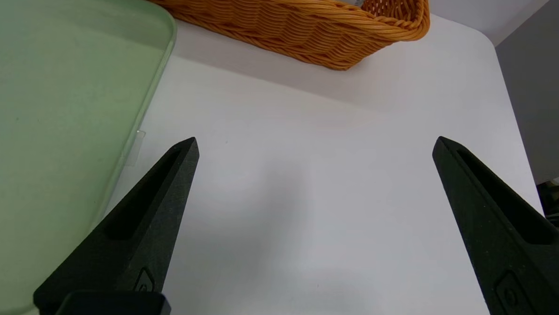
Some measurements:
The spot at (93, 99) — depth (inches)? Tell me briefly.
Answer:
The distance from the camera to the spot at (93, 99) is 9.5 inches.
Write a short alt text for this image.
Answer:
Two dark gripper fingers spread open above a white tabletop, with a green tray and a woven basket nearby.
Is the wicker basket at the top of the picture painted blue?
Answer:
No, the wicker basket is an orange-brown color.
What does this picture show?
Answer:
It shows a view down past a pair of open black gripper fingers onto a mostly empty white surface, with part of a pale green tray on the left and part of a wicker basket at the top.
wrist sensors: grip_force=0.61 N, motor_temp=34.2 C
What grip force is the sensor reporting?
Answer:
0.61 N
